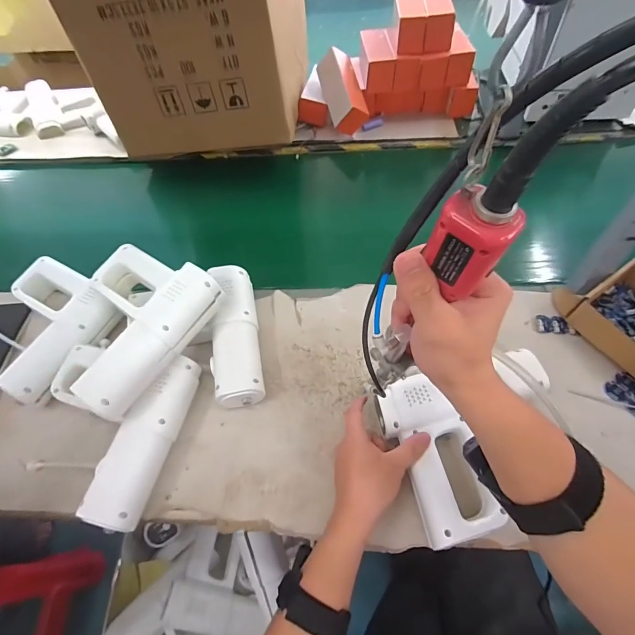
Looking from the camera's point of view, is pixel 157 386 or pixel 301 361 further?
pixel 301 361

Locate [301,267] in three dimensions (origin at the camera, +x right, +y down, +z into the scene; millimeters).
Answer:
(-42, -136, 1016)

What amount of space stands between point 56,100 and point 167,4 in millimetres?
643

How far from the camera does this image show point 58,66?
1558 millimetres

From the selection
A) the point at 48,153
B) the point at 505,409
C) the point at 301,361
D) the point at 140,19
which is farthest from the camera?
the point at 48,153

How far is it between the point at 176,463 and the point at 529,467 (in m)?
0.401

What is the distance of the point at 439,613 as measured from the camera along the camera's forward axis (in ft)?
1.736

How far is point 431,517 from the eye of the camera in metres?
0.392

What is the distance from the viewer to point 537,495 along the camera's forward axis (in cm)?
26.3

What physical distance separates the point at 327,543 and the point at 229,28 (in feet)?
2.570

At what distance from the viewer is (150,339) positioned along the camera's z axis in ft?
1.516

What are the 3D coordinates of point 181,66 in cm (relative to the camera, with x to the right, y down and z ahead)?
(-24.8, -45.8, 68.0)

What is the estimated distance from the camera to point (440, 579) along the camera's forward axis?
0.551 metres

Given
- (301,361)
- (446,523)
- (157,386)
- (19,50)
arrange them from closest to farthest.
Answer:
(446,523), (157,386), (301,361), (19,50)

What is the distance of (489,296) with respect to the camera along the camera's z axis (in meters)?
0.248

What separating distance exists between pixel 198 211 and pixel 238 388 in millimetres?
551

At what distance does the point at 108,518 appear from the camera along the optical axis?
41.1cm

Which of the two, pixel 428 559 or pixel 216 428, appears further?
pixel 428 559

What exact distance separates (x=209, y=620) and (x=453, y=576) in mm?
406

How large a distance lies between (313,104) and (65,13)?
0.478 metres

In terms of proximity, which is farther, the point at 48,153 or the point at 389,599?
the point at 48,153

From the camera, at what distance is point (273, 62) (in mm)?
675

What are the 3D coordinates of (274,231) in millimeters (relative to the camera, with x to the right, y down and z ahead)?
(-104, -210, 912)
